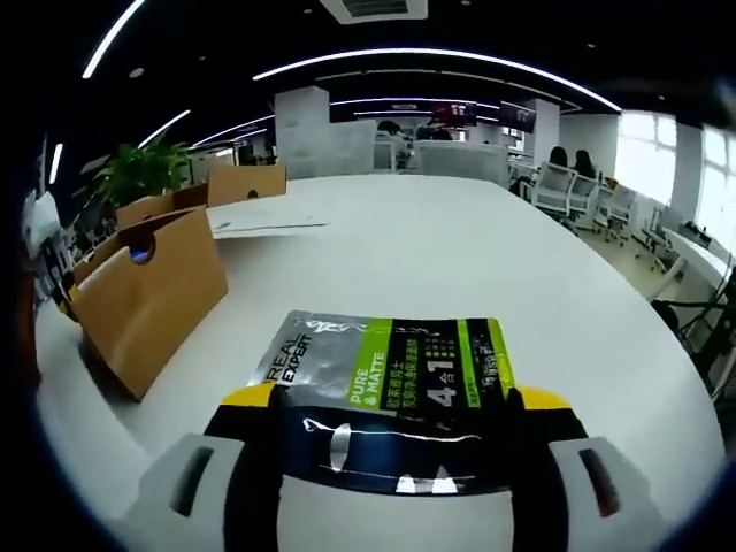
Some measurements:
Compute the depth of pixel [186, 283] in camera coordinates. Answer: About 15.6 cm
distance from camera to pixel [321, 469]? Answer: About 8.5 cm
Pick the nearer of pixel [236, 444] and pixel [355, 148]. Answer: Pixel [236, 444]
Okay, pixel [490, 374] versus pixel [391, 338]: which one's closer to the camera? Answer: Pixel [490, 374]
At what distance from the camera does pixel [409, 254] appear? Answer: About 27.3 cm
